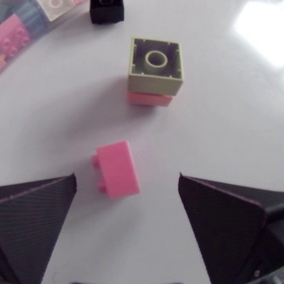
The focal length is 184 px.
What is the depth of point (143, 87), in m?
0.110
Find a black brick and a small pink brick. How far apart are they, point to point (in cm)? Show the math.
Black brick: pixel (107, 10), depth ≈ 14.0 cm
Small pink brick: pixel (117, 168), depth ≈ 10.3 cm
Gap in the image plane ≈ 13.2 cm
Depth gap = 14.0 - 10.3 = 3.7 cm
Straight-line distance = √(gap in the image plane² + depth gap²) = √(13.2² + 3.7²) = 13.7 cm
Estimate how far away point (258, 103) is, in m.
0.146
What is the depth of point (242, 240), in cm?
4.1
